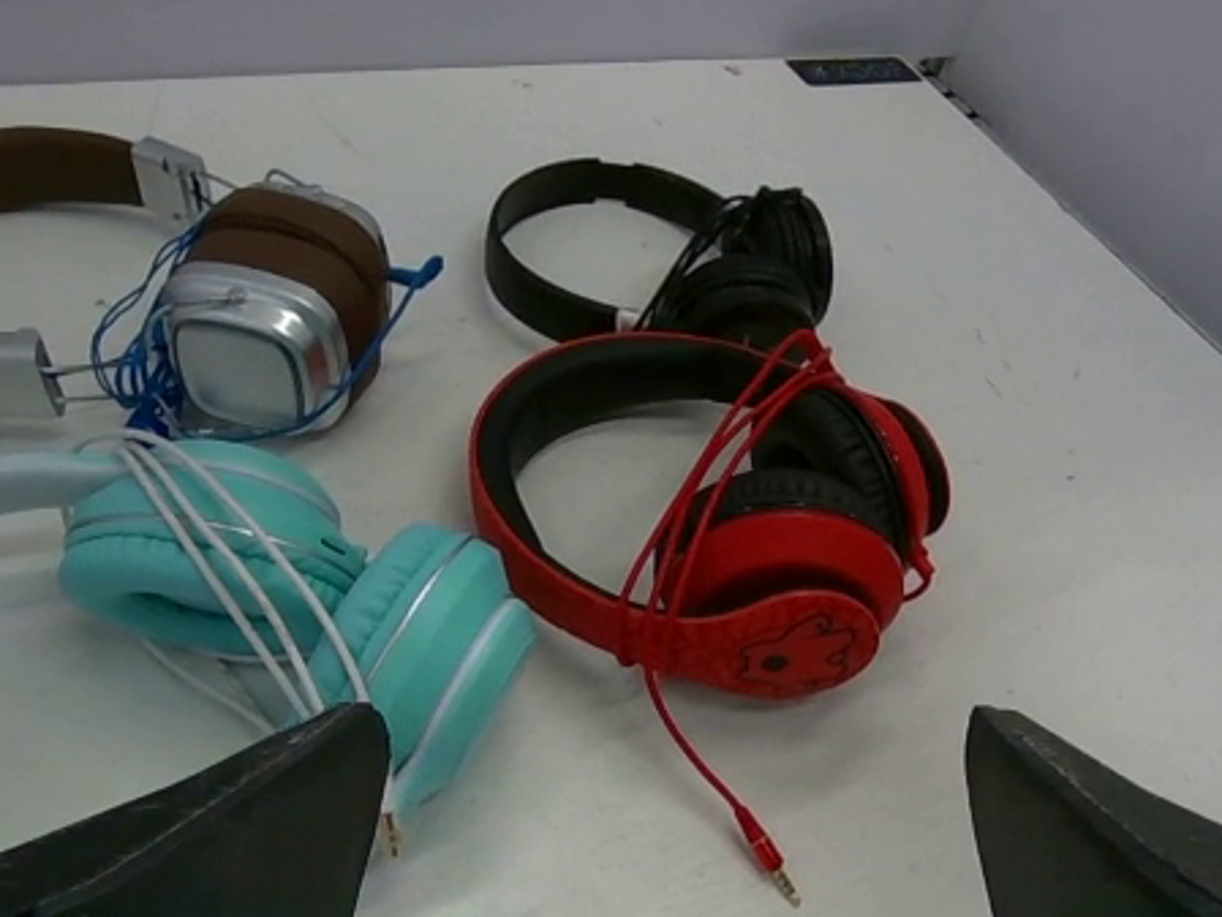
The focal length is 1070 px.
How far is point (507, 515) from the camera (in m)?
0.393
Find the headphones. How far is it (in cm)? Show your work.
Position in the image: (763, 289)
Endpoints: (485, 247), (831, 257)
Size in the image = √((831 − 485)² + (257 − 247)²) = 346 px
Actual size ≈ 16.2 cm
Distance from the camera = focal length × actual size ÷ size in the image = 1070 × 16.2 ÷ 346 = 50.1 cm
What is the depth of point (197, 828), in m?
0.099
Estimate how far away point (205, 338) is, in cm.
38.5
